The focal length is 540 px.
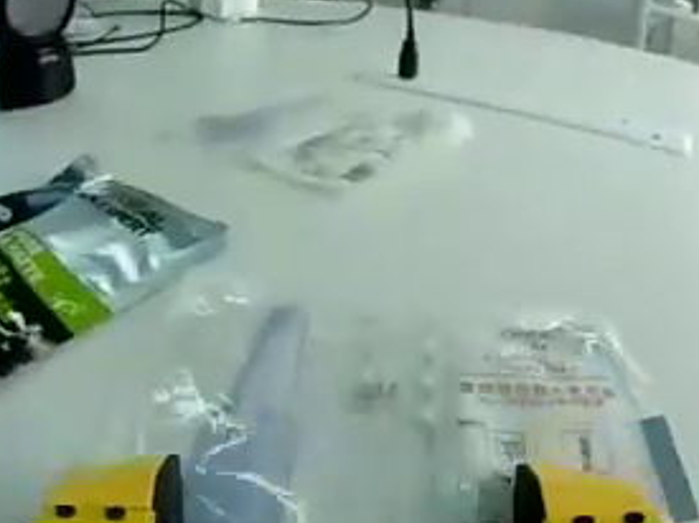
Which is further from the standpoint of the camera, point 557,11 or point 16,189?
point 557,11

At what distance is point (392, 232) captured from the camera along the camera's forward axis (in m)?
0.24

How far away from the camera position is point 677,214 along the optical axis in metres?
0.26

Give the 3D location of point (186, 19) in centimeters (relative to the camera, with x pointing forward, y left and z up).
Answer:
(83.8, 28.8, 41.5)

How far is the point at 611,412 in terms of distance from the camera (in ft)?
0.48

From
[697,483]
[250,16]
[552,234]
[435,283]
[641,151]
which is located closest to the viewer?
[697,483]

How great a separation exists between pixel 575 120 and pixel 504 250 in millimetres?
225

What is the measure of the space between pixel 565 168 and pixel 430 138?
0.09 meters

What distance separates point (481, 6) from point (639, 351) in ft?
3.29

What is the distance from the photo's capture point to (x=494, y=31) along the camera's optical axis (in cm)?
78.3

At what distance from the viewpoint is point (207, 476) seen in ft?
0.42

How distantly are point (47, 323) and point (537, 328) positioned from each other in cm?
17.3

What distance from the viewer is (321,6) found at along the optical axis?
0.98 meters

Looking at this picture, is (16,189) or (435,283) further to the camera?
(16,189)

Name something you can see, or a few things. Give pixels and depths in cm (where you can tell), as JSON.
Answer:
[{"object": "green-and-silver packet", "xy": [8, 293], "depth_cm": 17.2}, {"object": "scanner", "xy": [31, 31], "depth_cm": 37.0}, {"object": "clear plastic bag", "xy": [377, 470]}]

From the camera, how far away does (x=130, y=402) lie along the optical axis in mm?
148

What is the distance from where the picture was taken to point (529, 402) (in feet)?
0.50

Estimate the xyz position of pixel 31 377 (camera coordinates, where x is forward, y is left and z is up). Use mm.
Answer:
(151, 103, -40)
